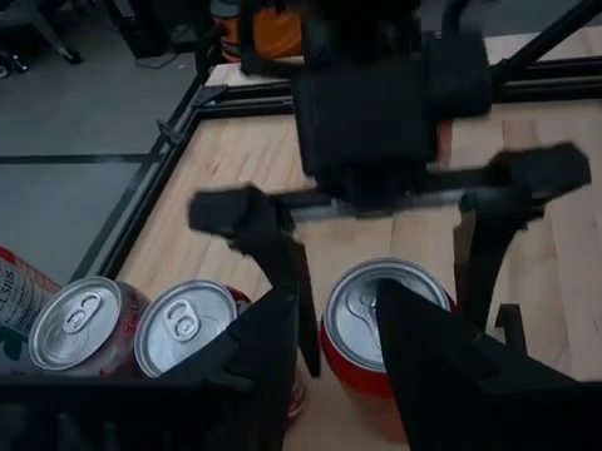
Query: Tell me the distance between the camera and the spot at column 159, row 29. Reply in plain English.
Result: The camera is 112.4 inches from the spot at column 159, row 29.
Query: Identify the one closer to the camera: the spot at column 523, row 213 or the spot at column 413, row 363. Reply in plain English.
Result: The spot at column 413, row 363 is closer.
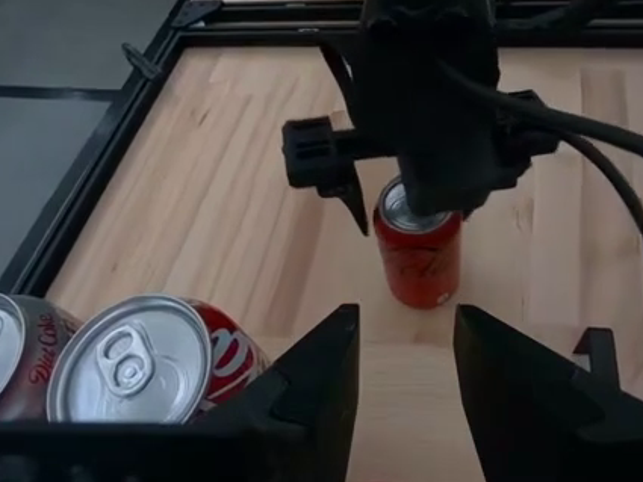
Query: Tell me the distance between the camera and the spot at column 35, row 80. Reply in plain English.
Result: The camera is 92.2 inches from the spot at column 35, row 80.
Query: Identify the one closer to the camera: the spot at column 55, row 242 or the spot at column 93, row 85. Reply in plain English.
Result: The spot at column 55, row 242 is closer.
